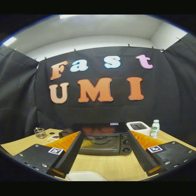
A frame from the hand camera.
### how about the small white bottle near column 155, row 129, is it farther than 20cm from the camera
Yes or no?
Yes

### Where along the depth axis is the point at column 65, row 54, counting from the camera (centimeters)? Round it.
106

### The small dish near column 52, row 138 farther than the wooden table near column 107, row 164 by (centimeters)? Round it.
33

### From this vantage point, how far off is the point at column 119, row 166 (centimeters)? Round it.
28

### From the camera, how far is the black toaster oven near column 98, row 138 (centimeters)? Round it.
36

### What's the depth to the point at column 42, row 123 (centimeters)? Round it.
102

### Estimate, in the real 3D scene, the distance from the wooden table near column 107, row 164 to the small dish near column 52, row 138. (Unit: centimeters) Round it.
56

